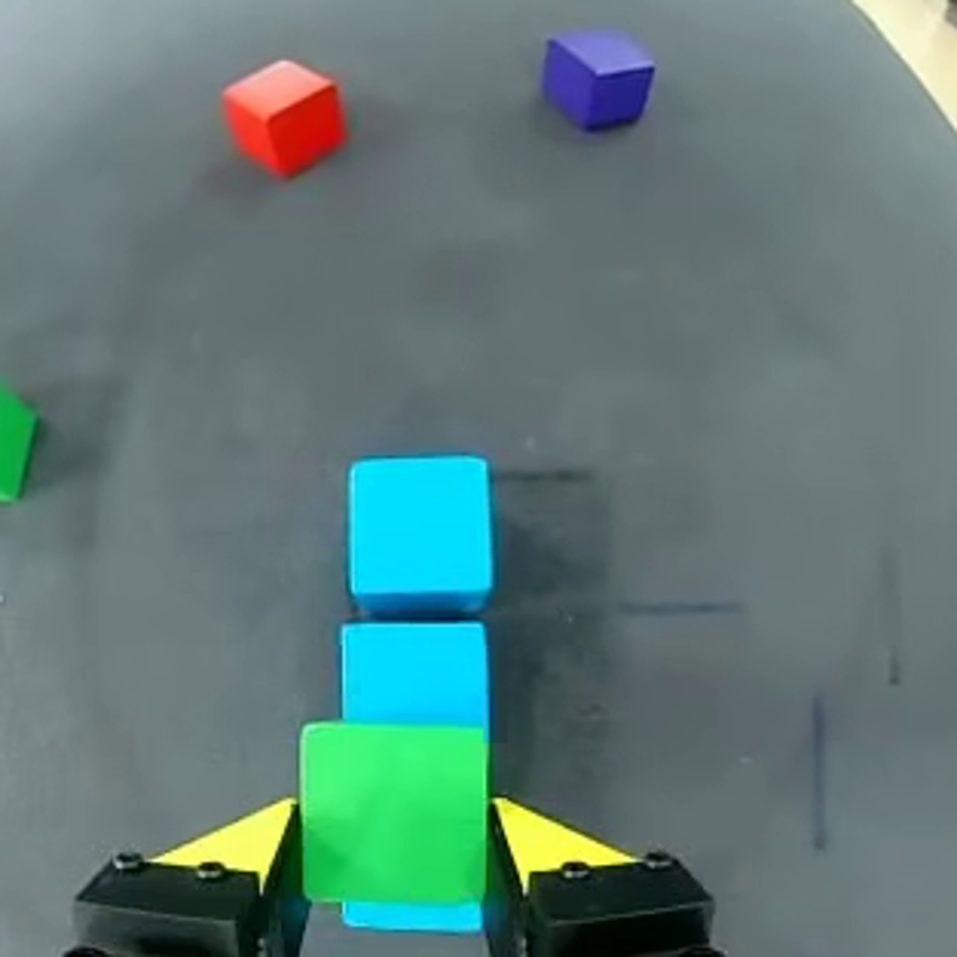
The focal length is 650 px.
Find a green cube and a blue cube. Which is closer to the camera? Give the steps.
Green cube: pixel (392, 796), depth ≈ 9.4 cm
Blue cube: pixel (420, 512), depth ≈ 13.7 cm
Comparison: 9.4 < 13.7
Closer to the camera: green cube
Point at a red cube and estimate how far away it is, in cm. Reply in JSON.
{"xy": [285, 108], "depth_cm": 16.9}
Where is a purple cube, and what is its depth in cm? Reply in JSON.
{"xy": [597, 74], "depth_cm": 17.2}
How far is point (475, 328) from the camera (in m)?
0.179
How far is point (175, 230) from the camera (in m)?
0.192
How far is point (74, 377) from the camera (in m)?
0.180
